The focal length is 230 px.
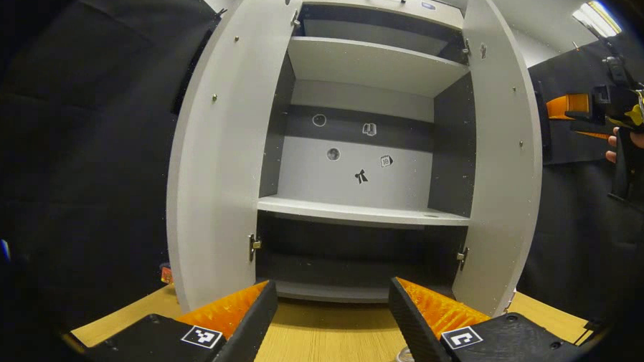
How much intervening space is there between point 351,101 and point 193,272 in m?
0.653

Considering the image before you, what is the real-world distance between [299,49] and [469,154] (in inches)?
20.35

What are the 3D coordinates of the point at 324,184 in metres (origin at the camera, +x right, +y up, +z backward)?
(0.007, -0.012, -0.686)

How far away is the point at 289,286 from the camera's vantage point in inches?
16.85

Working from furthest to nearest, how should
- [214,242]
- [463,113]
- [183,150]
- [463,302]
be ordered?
[463,113] → [463,302] → [214,242] → [183,150]

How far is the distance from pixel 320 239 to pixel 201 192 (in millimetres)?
496

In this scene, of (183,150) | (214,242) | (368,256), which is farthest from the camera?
(368,256)

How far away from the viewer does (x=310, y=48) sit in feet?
1.625

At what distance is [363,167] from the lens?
681 millimetres

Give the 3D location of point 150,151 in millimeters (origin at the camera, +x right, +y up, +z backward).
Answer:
(-653, 126, -683)

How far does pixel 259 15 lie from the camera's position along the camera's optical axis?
248mm

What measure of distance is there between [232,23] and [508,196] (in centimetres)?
50.3

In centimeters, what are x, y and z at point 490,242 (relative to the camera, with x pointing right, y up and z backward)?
(31.0, -13.0, -32.5)

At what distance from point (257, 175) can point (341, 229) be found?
0.357 meters

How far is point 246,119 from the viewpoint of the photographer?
31.0 centimetres

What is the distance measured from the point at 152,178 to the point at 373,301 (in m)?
0.856

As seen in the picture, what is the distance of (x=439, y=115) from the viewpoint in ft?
2.045

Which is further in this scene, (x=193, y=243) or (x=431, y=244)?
(x=431, y=244)

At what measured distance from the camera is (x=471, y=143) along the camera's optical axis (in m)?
0.444

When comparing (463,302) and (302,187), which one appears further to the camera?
(302,187)

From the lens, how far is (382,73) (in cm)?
57.6

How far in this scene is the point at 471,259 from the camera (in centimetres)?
37.1

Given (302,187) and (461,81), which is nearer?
(461,81)
